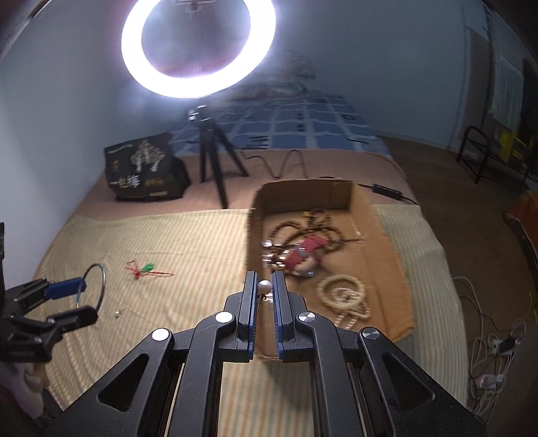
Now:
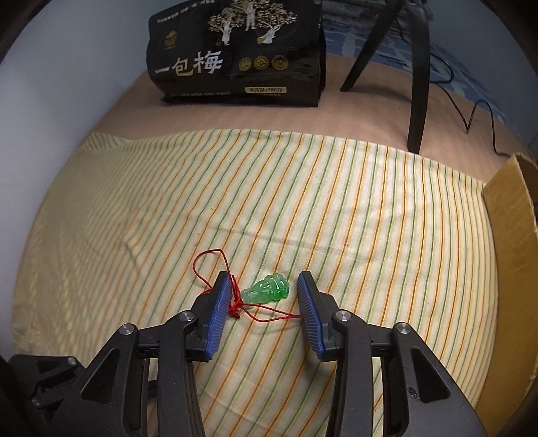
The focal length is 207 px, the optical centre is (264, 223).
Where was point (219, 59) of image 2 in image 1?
[137, 180]
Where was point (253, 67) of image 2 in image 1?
[150, 184]
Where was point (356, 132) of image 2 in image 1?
[193, 207]
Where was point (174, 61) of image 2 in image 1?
[118, 178]
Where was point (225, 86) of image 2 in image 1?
[142, 193]
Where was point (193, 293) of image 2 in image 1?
[126, 275]
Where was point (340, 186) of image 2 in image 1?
[176, 232]
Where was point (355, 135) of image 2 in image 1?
[191, 209]
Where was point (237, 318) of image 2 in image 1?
[138, 278]
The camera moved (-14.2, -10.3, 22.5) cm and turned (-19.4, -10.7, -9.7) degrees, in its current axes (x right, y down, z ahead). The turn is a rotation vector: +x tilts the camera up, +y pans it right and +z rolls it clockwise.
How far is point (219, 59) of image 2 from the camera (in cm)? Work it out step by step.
In image 1: (137, 180)
Lens distortion: too large to triangulate
Estimated depth ~ 17.5 cm
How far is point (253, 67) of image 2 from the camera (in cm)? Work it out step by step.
In image 1: (150, 184)
Lens distortion: too large to triangulate
Estimated depth ~ 17.2 cm
